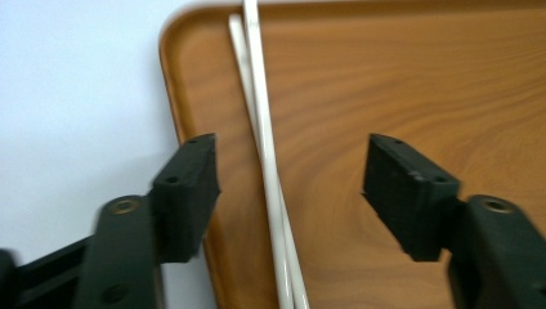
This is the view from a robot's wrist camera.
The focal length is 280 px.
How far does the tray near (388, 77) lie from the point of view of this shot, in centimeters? Around 17.2 centimeters
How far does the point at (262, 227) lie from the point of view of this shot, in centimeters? Around 11.8 centimeters
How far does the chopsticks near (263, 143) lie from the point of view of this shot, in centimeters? Around 12.9 centimeters
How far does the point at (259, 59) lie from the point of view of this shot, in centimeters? Around 14.5 centimeters
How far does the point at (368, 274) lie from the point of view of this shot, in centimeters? Around 12.2 centimeters
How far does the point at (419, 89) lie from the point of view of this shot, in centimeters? Around 17.5 centimeters
